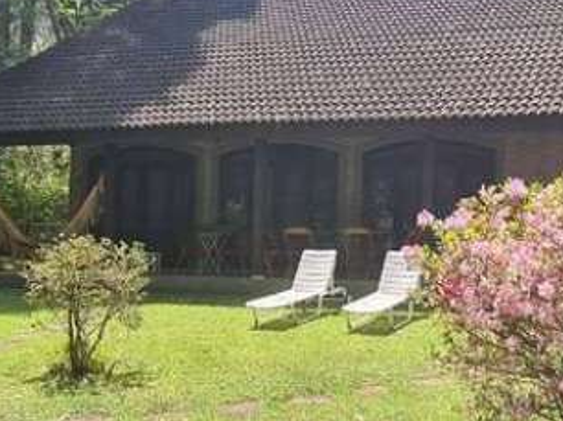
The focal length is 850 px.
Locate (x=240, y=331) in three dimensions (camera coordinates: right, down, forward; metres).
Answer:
(-0.49, 1.48, 10.51)

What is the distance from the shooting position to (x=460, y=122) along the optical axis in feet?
45.2

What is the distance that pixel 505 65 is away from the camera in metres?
14.9

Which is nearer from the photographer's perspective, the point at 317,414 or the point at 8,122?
the point at 317,414

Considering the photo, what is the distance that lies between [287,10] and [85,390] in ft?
45.0

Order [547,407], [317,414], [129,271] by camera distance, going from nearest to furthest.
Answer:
1. [547,407]
2. [317,414]
3. [129,271]

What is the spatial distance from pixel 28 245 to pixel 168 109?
369 cm

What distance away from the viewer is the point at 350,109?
48.8 ft

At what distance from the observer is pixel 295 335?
33.6 feet

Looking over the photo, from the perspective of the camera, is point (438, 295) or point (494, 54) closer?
point (438, 295)

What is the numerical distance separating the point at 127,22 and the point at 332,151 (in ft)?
23.1

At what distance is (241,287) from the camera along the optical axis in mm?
14933

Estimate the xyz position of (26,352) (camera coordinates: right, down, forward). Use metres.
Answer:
(-2.71, 1.53, 9.56)

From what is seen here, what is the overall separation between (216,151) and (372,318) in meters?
7.43

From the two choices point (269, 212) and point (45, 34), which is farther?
point (45, 34)

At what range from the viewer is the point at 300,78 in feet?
54.3

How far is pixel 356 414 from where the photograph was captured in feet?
21.2

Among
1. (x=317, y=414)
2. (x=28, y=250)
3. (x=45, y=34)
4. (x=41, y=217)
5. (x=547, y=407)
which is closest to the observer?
(x=547, y=407)

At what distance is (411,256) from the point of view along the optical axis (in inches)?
190

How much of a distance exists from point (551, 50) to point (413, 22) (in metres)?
3.48

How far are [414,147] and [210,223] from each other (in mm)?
4371

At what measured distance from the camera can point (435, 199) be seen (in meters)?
16.1

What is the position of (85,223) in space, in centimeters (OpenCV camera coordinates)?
(-367, 25, 1677)
